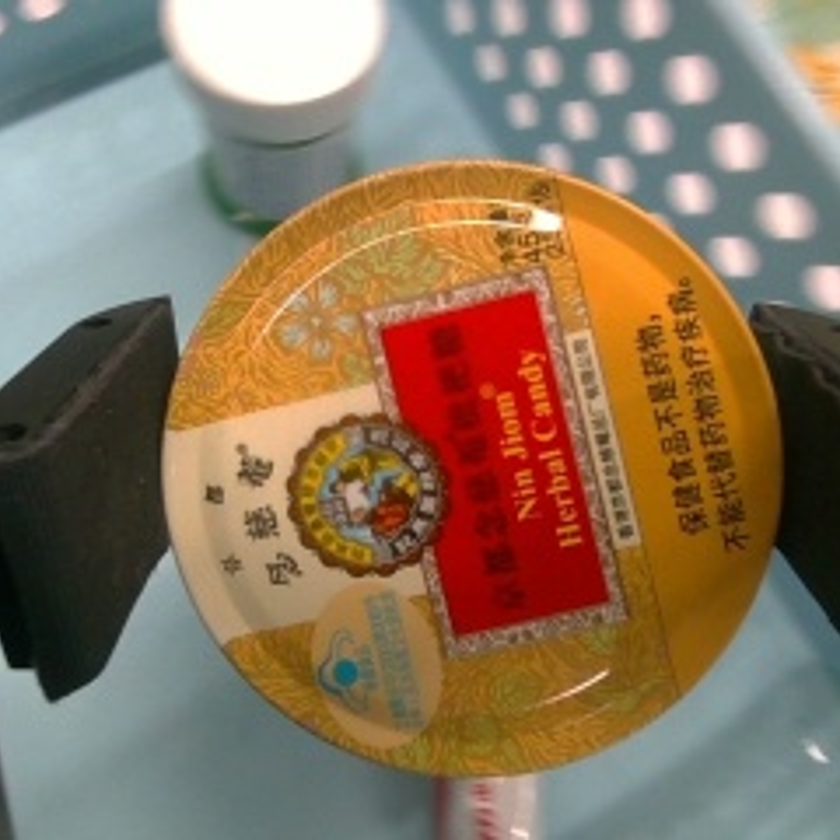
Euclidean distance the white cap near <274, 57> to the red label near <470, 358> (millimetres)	94
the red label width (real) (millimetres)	13
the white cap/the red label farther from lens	white cap
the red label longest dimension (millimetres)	33
